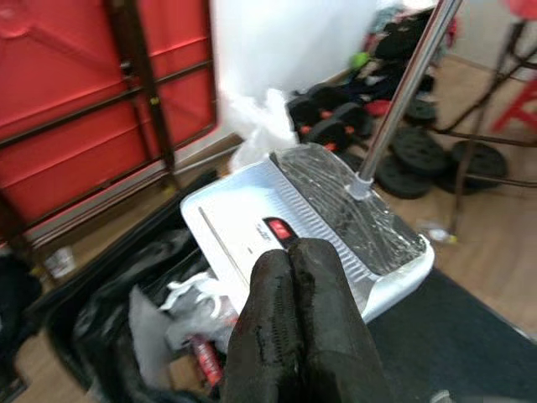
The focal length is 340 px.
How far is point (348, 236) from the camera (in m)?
0.41
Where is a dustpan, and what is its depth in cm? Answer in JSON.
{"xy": [299, 193], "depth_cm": 44.8}
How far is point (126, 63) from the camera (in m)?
0.75
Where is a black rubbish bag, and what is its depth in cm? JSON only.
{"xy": [86, 318], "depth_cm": 61.1}
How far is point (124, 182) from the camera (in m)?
0.94
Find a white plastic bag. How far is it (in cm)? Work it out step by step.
Location: (265, 128)
Edges: (235, 131), (292, 126)
Apparent size = √((292 − 235)² + (131 − 126)²) = 57 px
Physical size ≈ 19.2 cm
Distance = focal length × physical size ÷ apparent size = 340 × 19.2 ÷ 57 = 114.5 cm
